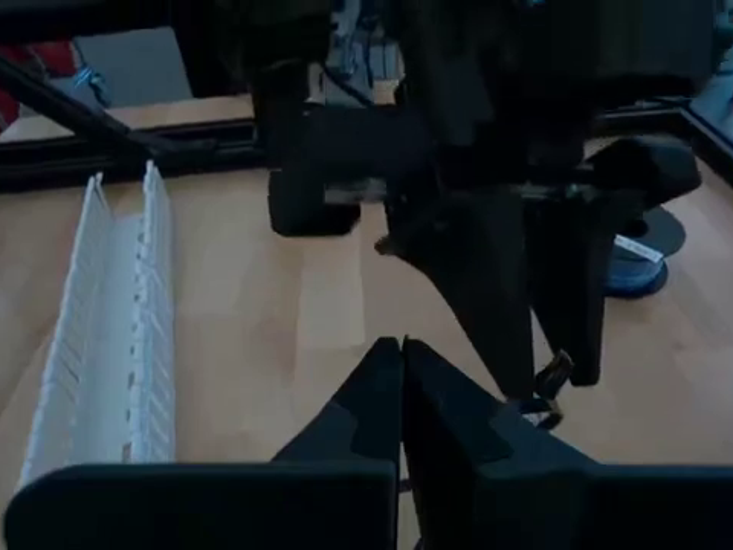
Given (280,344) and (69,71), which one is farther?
(69,71)

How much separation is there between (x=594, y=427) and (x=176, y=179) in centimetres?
40.4

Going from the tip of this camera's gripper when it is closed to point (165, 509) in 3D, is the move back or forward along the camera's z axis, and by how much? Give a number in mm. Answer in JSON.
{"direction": "back", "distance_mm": 75}

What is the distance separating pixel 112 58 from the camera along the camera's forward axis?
2.599 metres

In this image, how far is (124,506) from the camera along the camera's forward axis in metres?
0.034

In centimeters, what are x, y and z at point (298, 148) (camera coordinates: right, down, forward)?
(-2.1, -4.0, 15.6)

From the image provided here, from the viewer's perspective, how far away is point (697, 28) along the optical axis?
152 millimetres

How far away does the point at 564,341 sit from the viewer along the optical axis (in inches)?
8.08

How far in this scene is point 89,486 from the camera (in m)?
0.034

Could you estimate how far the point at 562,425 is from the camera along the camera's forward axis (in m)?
0.264

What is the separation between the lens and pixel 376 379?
0.272 ft

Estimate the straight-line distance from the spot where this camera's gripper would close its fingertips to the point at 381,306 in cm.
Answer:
22.1

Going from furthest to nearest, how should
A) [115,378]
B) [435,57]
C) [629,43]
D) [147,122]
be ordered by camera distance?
1. [147,122]
2. [115,378]
3. [435,57]
4. [629,43]

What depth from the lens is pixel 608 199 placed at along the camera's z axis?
0.210 m

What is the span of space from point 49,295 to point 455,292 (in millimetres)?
315

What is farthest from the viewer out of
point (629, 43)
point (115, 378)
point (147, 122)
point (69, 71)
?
point (69, 71)

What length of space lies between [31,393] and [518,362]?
0.284 meters

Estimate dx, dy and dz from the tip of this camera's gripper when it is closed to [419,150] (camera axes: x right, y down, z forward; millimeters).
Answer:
(9, -60, 55)

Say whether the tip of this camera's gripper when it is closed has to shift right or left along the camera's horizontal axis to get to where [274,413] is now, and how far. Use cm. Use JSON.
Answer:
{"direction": "left", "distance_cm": 5.9}

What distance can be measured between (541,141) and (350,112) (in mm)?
79

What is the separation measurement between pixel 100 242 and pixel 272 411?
206 mm

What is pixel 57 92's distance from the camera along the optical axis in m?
0.419

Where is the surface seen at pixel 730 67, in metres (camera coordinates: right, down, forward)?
(1.721, -0.979, 2.362)

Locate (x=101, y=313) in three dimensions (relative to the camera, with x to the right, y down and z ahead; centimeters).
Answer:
(-18.3, 2.7, 33.5)

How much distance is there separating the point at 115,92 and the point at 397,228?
9.974ft

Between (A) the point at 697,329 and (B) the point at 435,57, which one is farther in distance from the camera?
(A) the point at 697,329

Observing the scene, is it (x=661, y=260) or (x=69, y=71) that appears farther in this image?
(x=69, y=71)
